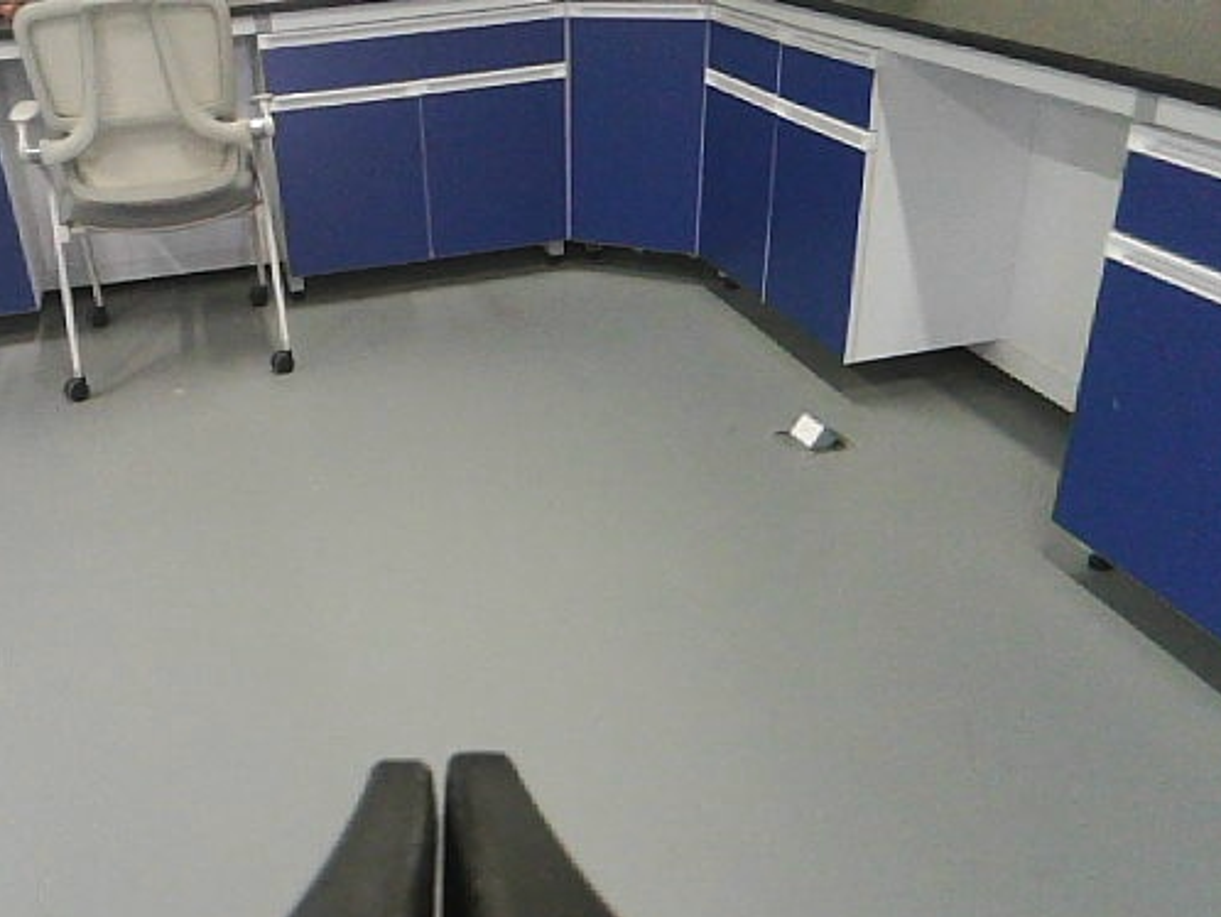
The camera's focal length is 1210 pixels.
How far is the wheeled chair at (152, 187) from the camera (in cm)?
265.3
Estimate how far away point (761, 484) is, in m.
2.142
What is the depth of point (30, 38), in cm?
238.2
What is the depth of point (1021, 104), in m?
2.204
